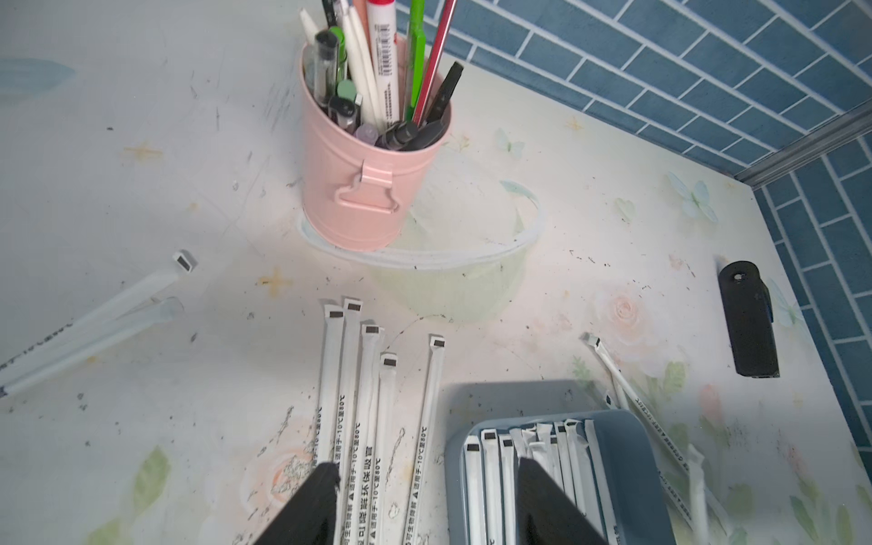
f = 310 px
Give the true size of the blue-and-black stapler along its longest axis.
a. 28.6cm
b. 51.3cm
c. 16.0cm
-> c
